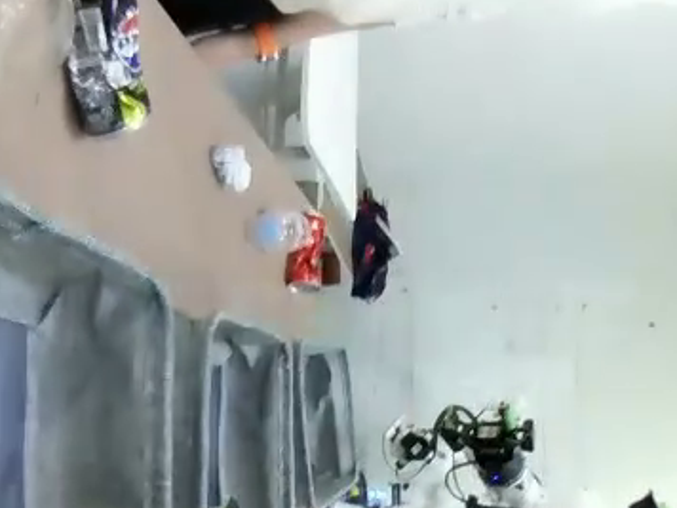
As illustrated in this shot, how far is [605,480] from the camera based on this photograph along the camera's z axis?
138.71 inches

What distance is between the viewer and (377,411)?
12.669 feet

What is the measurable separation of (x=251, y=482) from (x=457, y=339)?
10.750ft

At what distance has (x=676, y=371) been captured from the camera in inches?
141.37

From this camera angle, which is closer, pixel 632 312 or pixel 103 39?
pixel 103 39

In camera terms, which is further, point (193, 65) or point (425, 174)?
point (425, 174)

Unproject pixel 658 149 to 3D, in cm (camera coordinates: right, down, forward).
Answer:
(167.0, -58.9, 335.3)

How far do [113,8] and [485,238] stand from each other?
12.207 ft

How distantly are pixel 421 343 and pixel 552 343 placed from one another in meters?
0.758

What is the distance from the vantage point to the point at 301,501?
0.801 m

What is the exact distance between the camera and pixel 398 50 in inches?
106.04

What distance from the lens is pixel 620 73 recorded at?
2675mm

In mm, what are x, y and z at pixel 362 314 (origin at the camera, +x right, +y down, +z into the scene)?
(138, 354, 4027)

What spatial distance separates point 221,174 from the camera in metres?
0.758

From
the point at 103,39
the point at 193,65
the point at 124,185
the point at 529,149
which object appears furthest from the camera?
the point at 529,149

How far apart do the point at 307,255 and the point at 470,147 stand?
8.741 feet

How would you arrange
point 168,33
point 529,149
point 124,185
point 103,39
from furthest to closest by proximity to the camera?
point 529,149, point 168,33, point 124,185, point 103,39

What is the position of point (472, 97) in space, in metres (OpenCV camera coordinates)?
(0.593, -0.714, 3.035)

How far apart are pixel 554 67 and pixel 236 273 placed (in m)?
2.289

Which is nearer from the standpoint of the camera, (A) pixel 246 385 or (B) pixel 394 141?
(A) pixel 246 385

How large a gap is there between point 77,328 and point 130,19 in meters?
0.210

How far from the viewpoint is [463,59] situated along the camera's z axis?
2.725 m

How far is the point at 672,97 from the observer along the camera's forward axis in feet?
9.248
